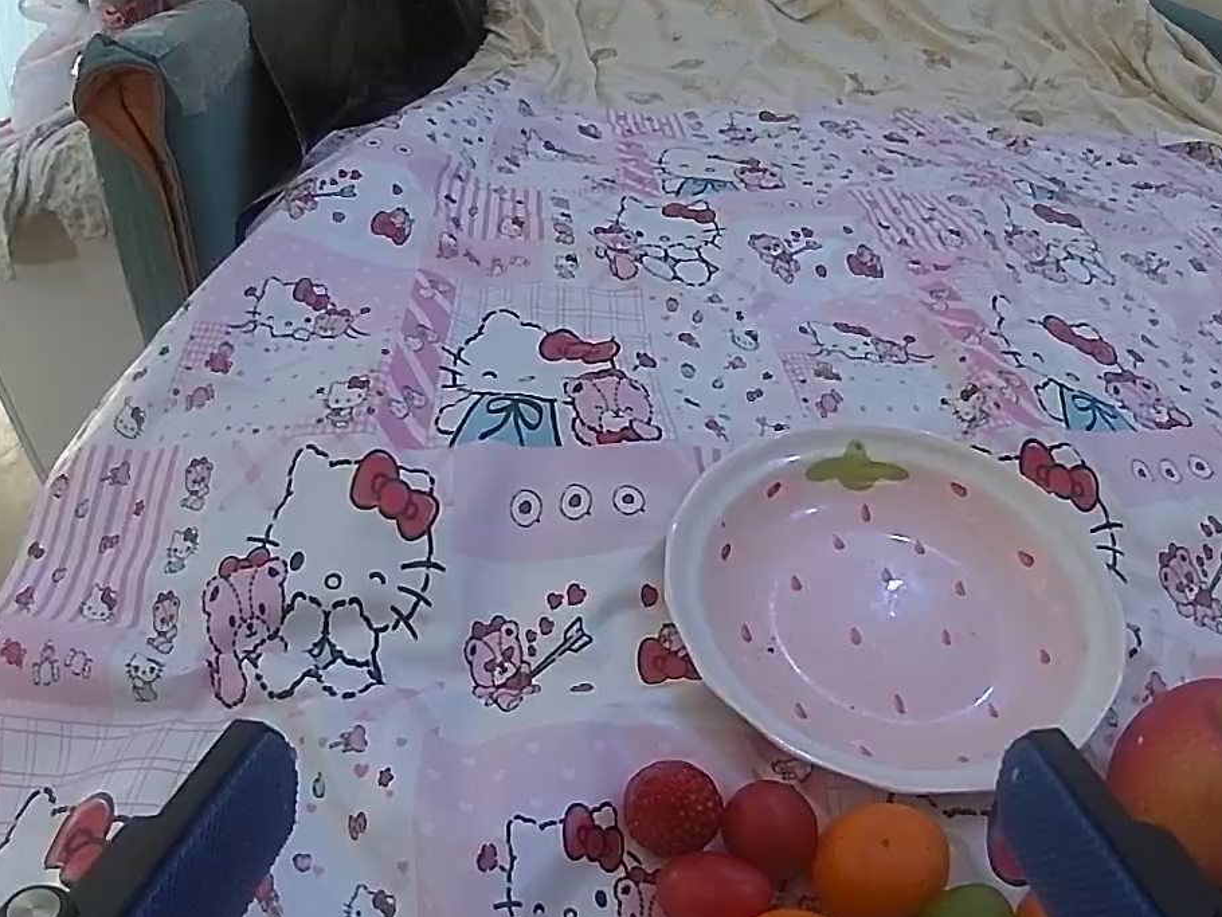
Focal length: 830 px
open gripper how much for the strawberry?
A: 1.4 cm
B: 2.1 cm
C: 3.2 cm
C
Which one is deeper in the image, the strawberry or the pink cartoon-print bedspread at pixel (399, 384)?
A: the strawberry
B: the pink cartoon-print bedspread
B
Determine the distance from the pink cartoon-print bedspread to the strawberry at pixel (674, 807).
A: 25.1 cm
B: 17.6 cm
A
